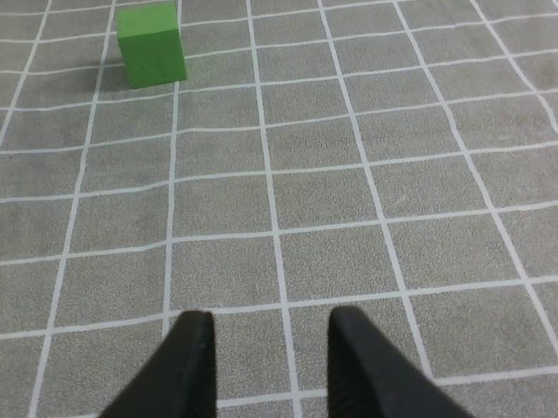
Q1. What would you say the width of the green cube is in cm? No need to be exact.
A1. It's about 4 cm across.

